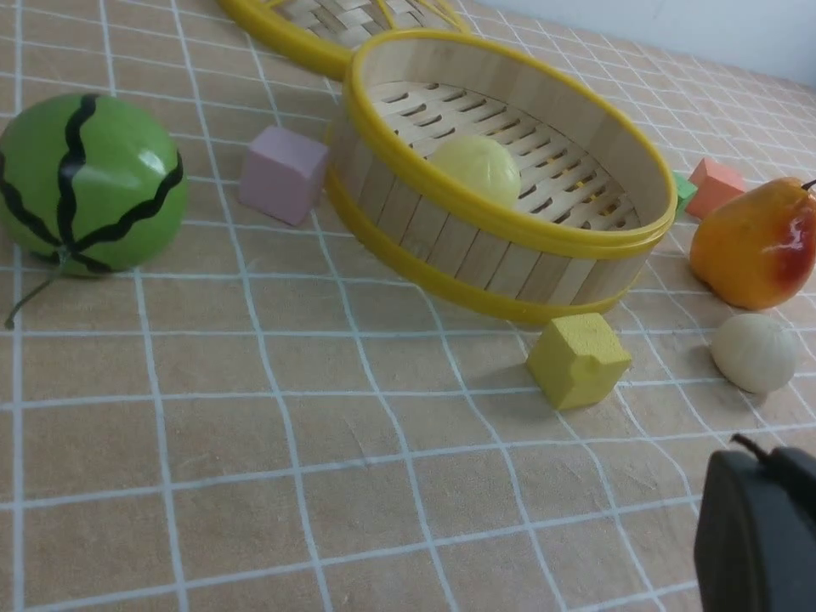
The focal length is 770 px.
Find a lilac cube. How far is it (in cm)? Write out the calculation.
Position in the image: (286, 162)
Opposite edges: (267, 214), (298, 134)
Size in pixels = √((298 − 267)² + (214 − 134)²) = 86 px
Real size ≈ 4.7 cm
Depth = focal length × real size ÷ size in pixels = 770 × 4.7 ÷ 86 = 42.1 cm
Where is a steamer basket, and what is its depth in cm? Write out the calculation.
Position in the image: (539, 262)
Opposite edges: (342, 105), (647, 257)
Size in pixels = √((647 − 342)² + (257 − 105)²) = 341 px
Real size ≈ 19.5 cm
Depth = focal length × real size ÷ size in pixels = 770 × 19.5 ÷ 341 = 44.0 cm
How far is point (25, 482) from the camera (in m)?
0.269
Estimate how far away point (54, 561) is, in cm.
25.5
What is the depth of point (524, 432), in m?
0.379
